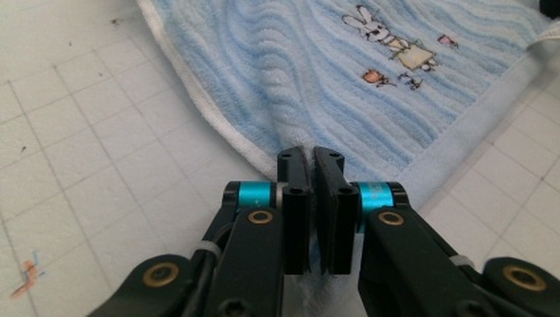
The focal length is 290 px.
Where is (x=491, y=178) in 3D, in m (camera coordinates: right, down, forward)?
(0.093, 0.009, 0.125)

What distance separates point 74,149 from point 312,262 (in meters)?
0.106

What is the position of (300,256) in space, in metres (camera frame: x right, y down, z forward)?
(0.005, 0.027, 0.078)

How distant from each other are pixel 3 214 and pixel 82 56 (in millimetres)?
86

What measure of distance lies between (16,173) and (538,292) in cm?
16.1

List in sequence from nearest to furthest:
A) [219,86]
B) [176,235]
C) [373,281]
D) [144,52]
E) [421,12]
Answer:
[373,281]
[176,235]
[219,86]
[144,52]
[421,12]

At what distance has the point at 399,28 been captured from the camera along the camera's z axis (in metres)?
0.170

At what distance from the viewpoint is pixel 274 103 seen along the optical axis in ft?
0.385

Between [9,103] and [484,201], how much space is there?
0.694 feet

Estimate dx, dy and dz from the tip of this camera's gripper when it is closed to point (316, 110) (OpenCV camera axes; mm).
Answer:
(6, -28, 10)

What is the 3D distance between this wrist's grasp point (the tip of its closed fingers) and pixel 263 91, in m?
0.041

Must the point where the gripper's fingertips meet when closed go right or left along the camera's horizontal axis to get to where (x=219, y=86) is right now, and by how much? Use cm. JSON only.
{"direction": "left", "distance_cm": 3.6}

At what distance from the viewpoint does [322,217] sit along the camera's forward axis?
0.274ft

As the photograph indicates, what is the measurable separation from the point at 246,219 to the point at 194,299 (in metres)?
0.021

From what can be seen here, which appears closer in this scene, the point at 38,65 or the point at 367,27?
the point at 38,65

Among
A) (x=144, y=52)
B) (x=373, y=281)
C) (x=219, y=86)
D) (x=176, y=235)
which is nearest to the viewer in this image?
(x=373, y=281)

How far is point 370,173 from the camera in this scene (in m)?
0.103

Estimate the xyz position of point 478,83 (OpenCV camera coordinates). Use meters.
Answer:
(0.102, -0.039, 0.147)

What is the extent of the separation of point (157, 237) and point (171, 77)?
77 millimetres

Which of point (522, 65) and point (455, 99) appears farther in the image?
point (522, 65)

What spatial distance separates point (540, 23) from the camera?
7.12 inches

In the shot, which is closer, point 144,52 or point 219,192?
point 219,192

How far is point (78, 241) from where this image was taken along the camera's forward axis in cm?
9.9

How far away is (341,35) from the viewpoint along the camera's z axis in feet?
0.536

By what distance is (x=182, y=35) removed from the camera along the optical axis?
5.52 inches

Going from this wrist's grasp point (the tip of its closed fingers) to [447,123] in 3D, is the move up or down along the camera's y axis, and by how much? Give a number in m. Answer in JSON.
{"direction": "up", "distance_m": 0.023}

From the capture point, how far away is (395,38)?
0.543ft
